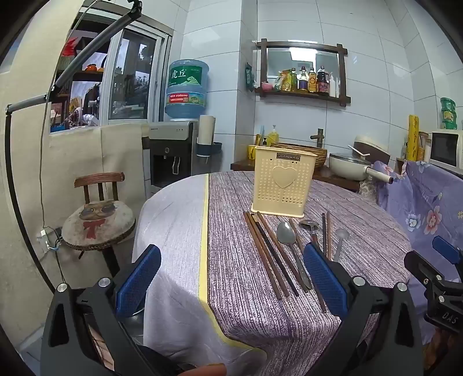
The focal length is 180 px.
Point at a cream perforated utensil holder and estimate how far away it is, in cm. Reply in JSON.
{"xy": [282, 182], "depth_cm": 38.9}
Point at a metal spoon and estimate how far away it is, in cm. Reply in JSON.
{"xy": [286, 234], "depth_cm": 30.9}
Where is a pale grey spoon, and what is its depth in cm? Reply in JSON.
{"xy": [341, 234], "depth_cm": 32.6}
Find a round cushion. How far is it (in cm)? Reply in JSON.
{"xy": [98, 222], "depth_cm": 49.0}
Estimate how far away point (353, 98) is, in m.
1.01
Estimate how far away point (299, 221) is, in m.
0.40
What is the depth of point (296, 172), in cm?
37.4
